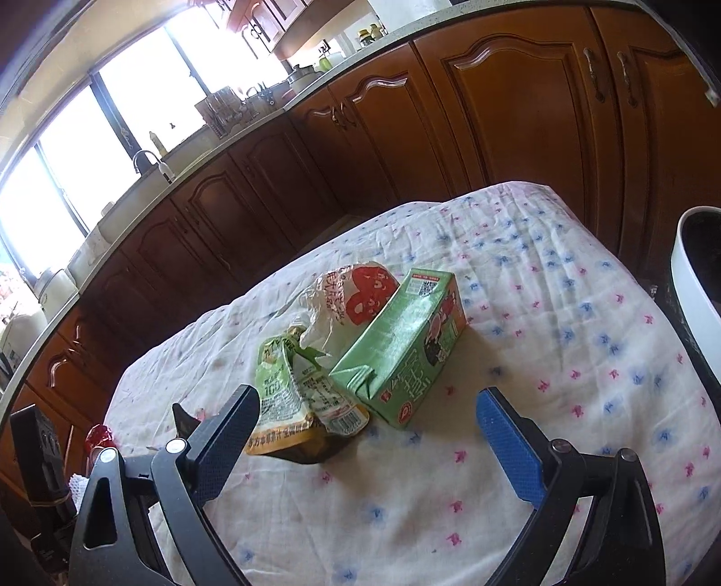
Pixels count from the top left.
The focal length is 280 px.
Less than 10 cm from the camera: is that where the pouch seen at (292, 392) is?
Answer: No
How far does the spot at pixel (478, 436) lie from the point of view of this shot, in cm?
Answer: Roughly 12.3 cm
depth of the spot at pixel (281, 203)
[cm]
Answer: Roughly 124.5 cm
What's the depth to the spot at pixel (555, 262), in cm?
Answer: Roughly 16.7 cm
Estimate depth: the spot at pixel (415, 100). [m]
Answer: Roughly 0.588 m
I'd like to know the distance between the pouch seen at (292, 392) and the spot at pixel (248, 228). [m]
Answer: Roughly 1.258 m
